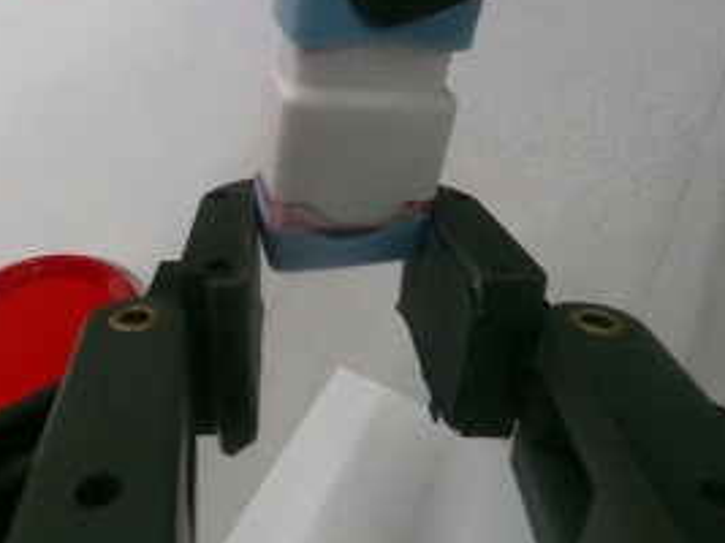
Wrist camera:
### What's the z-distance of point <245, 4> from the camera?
Point <245, 4> sits about 11 inches away.

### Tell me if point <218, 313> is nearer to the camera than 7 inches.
Yep

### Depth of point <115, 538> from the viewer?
Estimated at 2 inches.

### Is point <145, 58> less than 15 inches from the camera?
Yep

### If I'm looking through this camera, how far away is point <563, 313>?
Maybe 3 inches.

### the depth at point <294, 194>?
About 4 inches from the camera.

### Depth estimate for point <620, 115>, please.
Maybe 8 inches.

